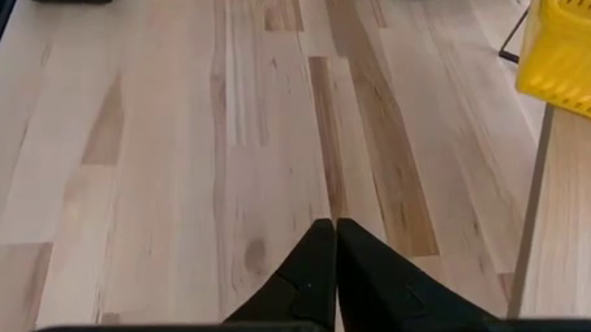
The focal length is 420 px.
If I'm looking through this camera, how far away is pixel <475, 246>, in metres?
approximately 0.361m
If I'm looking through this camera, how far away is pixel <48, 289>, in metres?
approximately 0.314m
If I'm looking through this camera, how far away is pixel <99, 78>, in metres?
approximately 0.426m
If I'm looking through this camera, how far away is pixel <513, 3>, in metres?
approximately 0.547m
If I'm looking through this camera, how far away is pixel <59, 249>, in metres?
approximately 0.331m
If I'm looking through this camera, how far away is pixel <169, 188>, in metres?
approximately 0.367m
